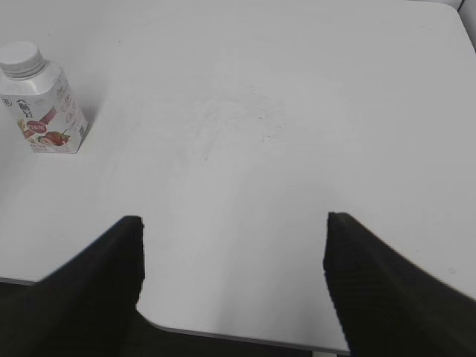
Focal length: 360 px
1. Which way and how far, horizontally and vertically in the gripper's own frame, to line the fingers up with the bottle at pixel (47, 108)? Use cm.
Go 19.3 cm to the left and 3.2 cm down.
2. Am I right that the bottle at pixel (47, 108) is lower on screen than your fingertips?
No.
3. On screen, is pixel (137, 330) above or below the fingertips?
Pixel (137, 330) appears below the fingertips in the picture.
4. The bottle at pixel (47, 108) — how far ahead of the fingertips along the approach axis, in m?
0.282 m.
